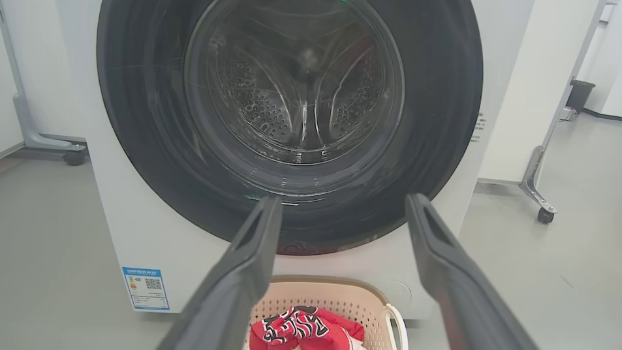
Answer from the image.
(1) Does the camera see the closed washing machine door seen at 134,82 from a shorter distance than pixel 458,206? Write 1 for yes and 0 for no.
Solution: 1
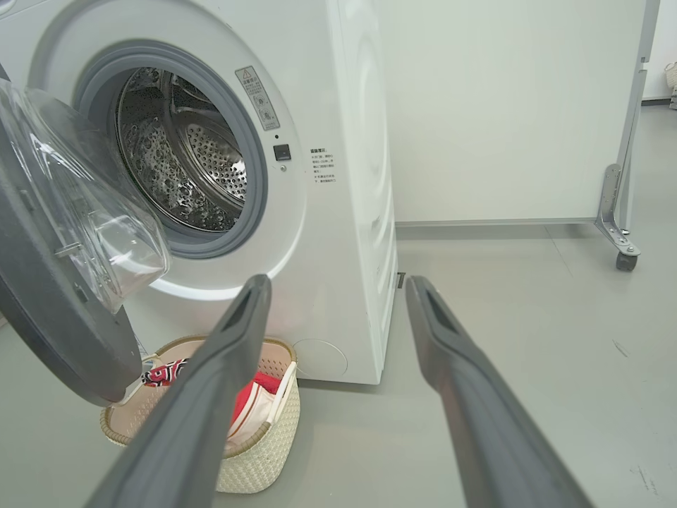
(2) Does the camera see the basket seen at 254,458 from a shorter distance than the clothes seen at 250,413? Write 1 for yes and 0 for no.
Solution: 1
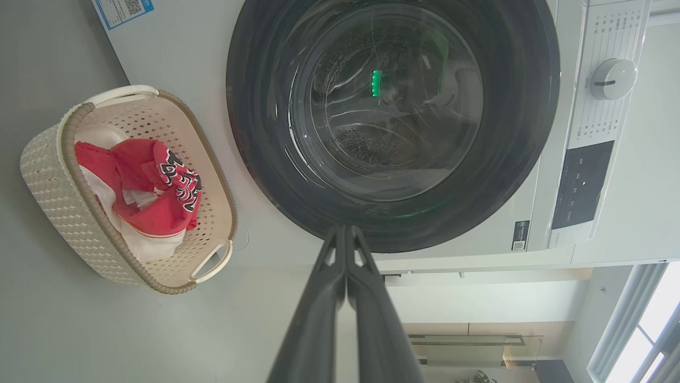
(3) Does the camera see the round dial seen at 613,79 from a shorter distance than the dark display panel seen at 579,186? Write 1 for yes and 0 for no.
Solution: 1
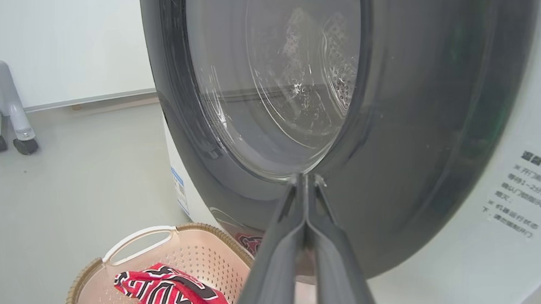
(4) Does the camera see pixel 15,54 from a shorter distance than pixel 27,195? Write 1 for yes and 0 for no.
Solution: 0
